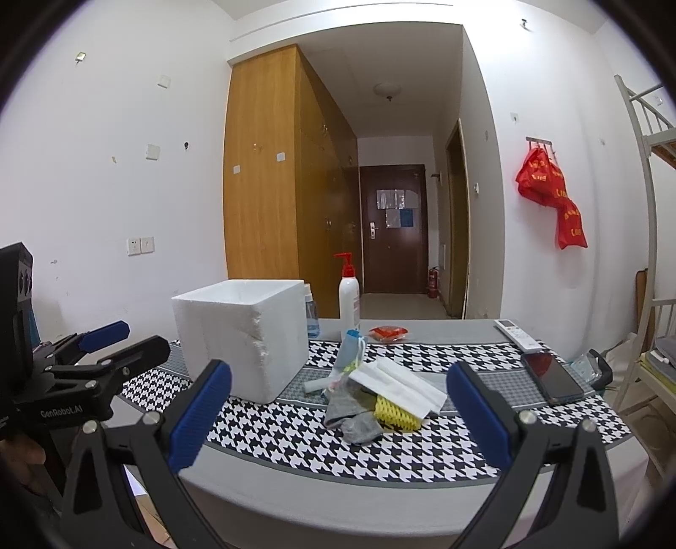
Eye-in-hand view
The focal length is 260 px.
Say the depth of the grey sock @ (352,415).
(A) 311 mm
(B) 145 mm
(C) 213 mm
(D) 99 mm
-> (A) 311 mm
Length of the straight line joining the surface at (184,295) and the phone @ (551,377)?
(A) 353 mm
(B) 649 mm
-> (B) 649 mm
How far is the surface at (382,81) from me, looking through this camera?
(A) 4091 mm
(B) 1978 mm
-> (B) 1978 mm
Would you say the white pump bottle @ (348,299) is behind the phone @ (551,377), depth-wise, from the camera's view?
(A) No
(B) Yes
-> (B) Yes
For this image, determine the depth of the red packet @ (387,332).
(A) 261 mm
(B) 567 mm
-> (B) 567 mm
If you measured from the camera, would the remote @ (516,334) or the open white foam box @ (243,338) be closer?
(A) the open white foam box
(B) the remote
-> (A) the open white foam box
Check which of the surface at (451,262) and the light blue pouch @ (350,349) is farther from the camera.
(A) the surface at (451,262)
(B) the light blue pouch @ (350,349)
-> (A) the surface at (451,262)
